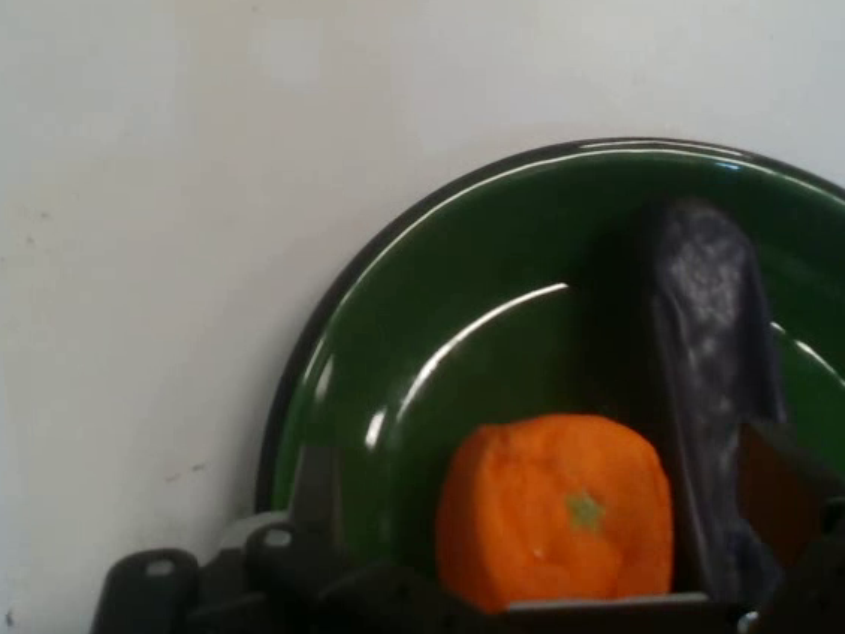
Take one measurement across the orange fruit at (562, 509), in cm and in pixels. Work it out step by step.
Physical size ≈ 5.4 cm
Edge pixels: (436, 523), (672, 497)
Apparent size = √((672 - 436)² + (523 - 497)²) = 237 px
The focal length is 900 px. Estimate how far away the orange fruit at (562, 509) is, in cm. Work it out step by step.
Distance from the camera = focal length × physical size / apparent size = 900 × 5.4 / 237 = 20.5 cm
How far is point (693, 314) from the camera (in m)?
0.227
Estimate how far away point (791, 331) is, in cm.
25.9
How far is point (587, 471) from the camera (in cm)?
20.3
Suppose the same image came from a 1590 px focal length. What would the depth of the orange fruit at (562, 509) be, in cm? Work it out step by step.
Distance from the camera = focal length × physical size / apparent size = 1590 × 5.4 / 237 = 36.2 cm
